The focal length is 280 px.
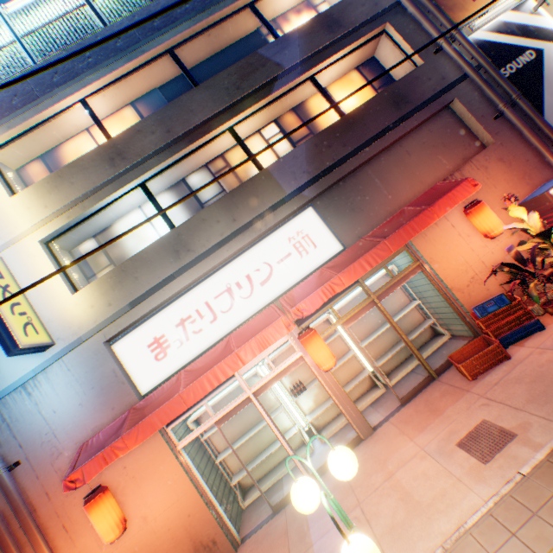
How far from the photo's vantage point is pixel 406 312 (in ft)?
28.4

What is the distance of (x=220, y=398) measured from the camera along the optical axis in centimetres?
759

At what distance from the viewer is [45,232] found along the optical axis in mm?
6785

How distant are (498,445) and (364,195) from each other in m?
5.88

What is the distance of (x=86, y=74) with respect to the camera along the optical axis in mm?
7488

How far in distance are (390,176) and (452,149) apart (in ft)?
6.63

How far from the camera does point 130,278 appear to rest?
6.68 m

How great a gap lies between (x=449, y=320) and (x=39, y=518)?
10769 millimetres

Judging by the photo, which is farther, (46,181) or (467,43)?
(467,43)

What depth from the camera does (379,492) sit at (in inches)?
189

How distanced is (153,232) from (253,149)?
12.7 ft

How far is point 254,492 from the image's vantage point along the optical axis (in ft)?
24.0

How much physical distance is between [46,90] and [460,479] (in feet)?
40.6

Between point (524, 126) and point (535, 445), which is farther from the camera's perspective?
point (524, 126)

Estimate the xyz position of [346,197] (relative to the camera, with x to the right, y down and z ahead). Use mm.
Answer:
(1906, -2140, 7484)

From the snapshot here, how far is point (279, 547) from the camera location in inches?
205

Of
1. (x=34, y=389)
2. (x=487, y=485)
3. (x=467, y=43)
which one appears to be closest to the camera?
(x=487, y=485)

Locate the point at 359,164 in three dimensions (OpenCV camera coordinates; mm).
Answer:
(2215, -2972, 7344)

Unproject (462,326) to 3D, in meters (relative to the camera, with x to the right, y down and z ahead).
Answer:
(4.97, 1.33, 7.38)

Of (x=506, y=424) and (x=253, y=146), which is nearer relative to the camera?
(x=506, y=424)

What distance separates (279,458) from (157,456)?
11.4 feet

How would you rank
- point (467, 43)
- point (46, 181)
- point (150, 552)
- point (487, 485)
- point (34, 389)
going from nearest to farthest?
1. point (487, 485)
2. point (150, 552)
3. point (34, 389)
4. point (46, 181)
5. point (467, 43)

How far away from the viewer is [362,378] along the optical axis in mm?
7812
